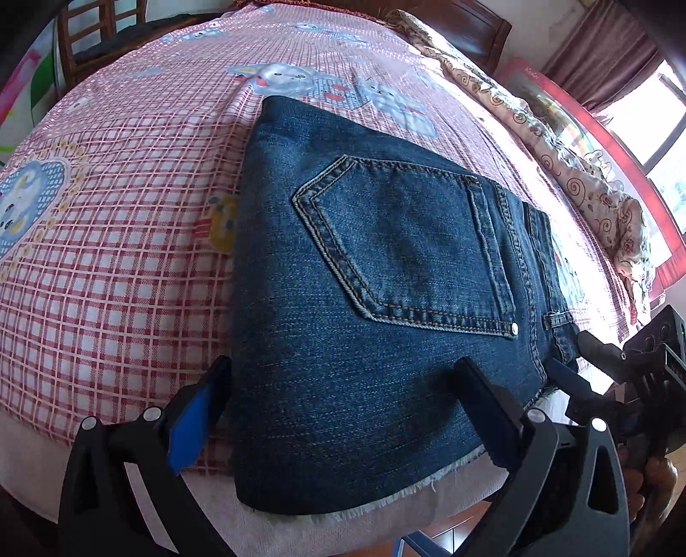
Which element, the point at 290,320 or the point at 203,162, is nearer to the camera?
the point at 290,320

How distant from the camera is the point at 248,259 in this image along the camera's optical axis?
0.100 metres

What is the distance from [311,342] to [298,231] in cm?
4.6

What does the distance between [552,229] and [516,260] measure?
0.878 feet

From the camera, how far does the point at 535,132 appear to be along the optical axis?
1.681ft

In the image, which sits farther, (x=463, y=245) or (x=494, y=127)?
(x=494, y=127)

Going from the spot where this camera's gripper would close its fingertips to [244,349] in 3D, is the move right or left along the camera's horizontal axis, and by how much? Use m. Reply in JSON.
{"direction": "left", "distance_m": 0.033}

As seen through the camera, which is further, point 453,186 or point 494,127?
point 494,127

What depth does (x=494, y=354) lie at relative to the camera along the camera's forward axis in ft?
0.395

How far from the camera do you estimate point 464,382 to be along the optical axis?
9.1 centimetres

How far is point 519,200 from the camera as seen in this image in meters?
0.199

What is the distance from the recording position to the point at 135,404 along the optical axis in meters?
0.083

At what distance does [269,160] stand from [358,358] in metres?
0.109

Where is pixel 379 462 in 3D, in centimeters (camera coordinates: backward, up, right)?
(-7.4, -5.9, 1.2)

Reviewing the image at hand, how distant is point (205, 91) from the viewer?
0.634ft

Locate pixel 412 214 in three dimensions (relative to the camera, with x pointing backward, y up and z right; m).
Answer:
(-0.136, 0.040, 0.038)

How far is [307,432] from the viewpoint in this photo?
0.237ft

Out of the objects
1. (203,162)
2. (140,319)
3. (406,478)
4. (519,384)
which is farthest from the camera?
(203,162)

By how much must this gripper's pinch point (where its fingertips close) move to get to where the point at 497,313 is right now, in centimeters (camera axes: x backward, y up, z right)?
(-0.2, 2.0, 8.9)

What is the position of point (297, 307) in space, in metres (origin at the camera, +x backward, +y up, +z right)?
(-0.090, -0.007, -0.015)

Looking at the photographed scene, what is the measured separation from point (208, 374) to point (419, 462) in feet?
0.280

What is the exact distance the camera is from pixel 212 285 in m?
0.119

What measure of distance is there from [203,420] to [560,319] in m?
0.258

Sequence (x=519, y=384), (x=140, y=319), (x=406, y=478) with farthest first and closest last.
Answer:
1. (x=519, y=384)
2. (x=140, y=319)
3. (x=406, y=478)

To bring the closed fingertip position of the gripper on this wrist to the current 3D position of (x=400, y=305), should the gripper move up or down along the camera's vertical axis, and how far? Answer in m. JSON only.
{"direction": "up", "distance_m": 0.028}

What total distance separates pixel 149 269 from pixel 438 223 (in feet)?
0.524

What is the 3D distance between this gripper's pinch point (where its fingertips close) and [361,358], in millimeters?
42
